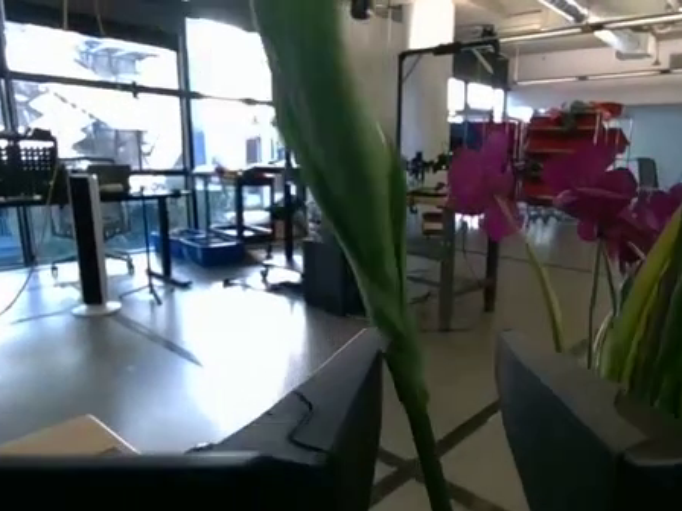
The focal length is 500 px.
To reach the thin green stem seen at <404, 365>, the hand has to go left.
